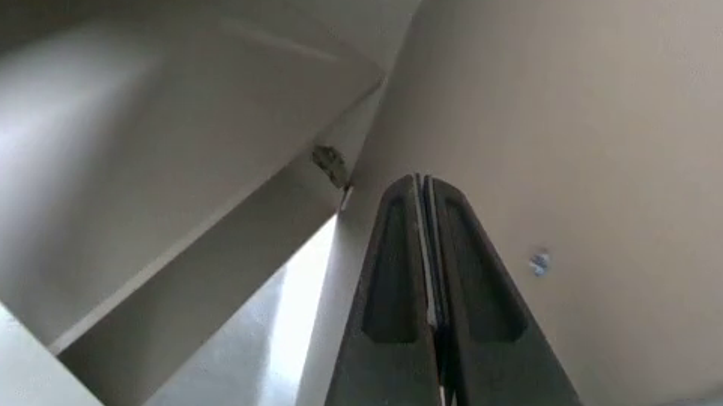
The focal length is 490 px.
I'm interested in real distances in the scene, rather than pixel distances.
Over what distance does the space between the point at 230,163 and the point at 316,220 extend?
32.2 cm

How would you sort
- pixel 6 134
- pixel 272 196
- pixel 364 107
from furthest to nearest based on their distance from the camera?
pixel 272 196 > pixel 364 107 > pixel 6 134

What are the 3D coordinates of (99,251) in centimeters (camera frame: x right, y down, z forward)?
(-17.1, 3.2, 32.8)

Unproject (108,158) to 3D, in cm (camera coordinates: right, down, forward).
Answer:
(-18.4, -3.2, 36.8)

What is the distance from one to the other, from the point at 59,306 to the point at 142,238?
6.3 centimetres

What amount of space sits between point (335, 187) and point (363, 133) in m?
0.12

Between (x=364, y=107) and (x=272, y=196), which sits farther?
(x=272, y=196)

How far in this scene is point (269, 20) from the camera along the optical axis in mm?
483

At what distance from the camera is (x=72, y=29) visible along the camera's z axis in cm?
42.4

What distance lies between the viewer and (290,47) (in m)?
0.47

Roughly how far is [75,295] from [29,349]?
0.05 metres

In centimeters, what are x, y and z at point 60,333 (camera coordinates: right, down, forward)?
(-17.9, 7.8, 29.8)

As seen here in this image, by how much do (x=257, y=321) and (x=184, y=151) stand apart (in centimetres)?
44.7

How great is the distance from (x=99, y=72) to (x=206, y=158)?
4.51 inches

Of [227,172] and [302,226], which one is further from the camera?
[302,226]

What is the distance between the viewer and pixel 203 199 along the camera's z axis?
0.37 m

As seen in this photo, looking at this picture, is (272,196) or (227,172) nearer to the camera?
(227,172)

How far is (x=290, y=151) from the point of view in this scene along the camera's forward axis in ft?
1.36

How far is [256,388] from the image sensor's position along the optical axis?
72.6cm

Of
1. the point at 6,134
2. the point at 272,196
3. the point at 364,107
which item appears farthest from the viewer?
the point at 272,196

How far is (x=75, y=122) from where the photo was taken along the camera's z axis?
377mm

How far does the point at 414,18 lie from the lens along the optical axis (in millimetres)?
426

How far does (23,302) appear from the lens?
302 mm
